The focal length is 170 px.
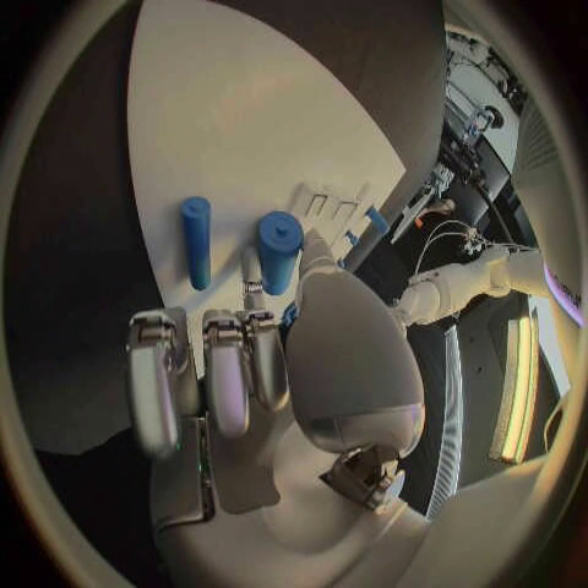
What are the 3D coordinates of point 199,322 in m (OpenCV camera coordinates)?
(-0.094, 0.025, 0.153)

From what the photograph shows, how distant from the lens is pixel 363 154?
0.14 metres

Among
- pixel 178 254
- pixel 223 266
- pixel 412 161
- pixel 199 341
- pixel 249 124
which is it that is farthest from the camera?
pixel 412 161

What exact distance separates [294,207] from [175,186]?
3.73 inches

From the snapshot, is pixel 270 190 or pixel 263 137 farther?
pixel 270 190

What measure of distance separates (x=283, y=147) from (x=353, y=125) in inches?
2.69

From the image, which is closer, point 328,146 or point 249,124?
point 249,124

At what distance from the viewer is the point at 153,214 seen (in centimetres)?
6.1

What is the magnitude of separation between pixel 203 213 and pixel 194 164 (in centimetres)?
2.1

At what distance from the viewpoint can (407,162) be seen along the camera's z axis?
0.22 m

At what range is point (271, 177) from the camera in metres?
0.10

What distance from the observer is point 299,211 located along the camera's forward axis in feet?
0.43

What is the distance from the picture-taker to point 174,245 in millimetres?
82

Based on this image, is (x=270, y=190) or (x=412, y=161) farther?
(x=412, y=161)

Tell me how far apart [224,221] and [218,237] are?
0.41 inches

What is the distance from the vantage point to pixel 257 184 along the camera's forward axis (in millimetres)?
95

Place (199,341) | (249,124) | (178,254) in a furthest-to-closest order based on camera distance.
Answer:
(199,341)
(178,254)
(249,124)

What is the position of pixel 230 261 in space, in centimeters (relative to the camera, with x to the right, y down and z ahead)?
(-4.9, -2.1, 12.9)

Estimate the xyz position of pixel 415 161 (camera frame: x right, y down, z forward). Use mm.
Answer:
(270, -228, 250)

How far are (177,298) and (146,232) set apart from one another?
5.6cm

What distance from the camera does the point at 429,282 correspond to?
334 millimetres

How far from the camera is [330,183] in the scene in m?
0.14

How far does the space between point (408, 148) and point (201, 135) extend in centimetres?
30.0
